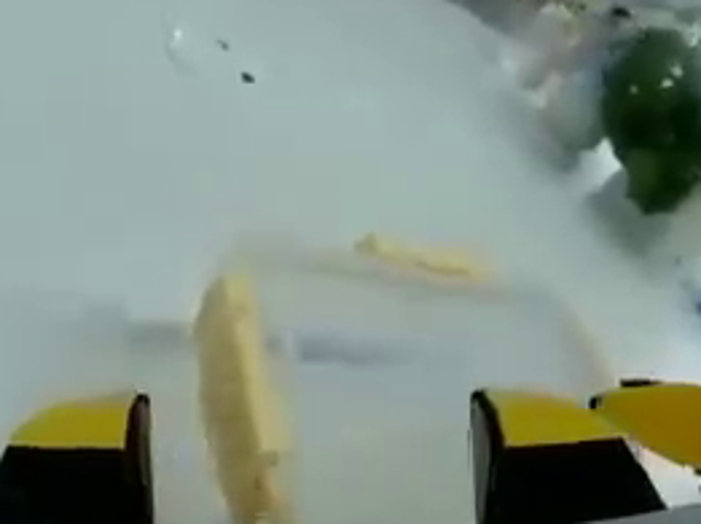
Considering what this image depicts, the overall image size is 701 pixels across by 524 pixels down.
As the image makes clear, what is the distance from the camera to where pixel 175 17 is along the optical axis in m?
0.36

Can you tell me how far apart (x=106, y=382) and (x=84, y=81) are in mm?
165

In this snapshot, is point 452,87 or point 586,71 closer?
point 452,87

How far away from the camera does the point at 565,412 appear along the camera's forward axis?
0.336 ft

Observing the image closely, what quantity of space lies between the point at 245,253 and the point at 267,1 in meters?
0.32

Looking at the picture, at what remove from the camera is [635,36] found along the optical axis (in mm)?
632

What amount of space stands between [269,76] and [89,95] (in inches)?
6.16

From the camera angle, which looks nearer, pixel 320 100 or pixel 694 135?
pixel 320 100

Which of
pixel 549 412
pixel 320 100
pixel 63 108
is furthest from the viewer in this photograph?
pixel 320 100

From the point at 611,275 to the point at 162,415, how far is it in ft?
1.59

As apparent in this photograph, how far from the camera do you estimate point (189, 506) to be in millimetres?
170

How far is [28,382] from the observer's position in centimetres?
16.0

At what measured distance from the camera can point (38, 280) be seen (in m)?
0.18

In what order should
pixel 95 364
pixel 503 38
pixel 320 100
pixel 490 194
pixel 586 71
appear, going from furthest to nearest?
pixel 503 38
pixel 586 71
pixel 490 194
pixel 320 100
pixel 95 364

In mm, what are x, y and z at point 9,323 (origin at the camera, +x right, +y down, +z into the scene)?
(-112, 26, 166)

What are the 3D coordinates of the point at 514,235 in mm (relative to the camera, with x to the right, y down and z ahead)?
(135, -19, 460)

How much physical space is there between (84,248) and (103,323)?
3.4cm

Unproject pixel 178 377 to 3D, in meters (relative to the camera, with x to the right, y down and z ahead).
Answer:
(-0.061, 0.044, 0.199)

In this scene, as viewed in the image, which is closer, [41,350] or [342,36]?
[41,350]

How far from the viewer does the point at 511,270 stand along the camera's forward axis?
41.5cm

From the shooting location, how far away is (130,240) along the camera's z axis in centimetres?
22.3

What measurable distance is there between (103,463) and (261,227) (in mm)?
198

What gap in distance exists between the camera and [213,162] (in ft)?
0.94
